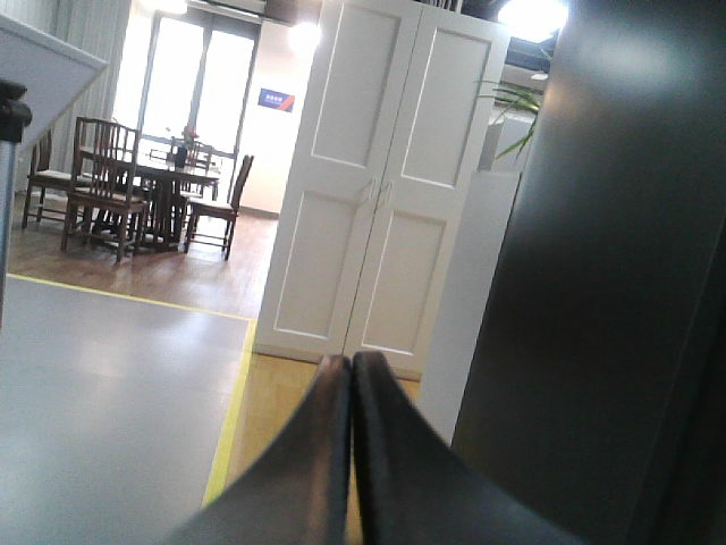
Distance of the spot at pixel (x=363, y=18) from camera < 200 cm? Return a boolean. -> false
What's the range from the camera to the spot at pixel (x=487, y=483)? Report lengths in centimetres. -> 7.1 cm
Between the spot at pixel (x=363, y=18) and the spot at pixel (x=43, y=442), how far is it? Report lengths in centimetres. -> 226.2 cm
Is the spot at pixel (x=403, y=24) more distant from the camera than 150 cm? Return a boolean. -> true
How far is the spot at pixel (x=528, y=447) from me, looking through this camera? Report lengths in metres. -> 0.908 m
